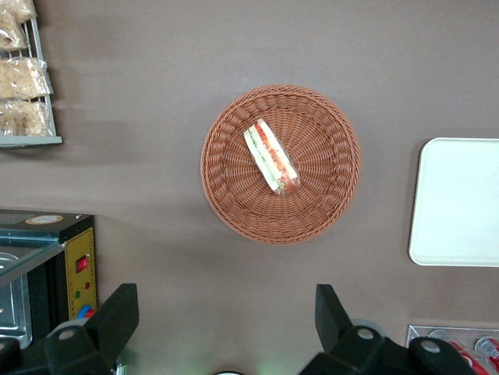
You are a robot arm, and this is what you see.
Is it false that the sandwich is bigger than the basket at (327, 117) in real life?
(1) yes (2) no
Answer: 1
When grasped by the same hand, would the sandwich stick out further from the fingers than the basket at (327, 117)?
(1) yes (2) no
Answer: 2
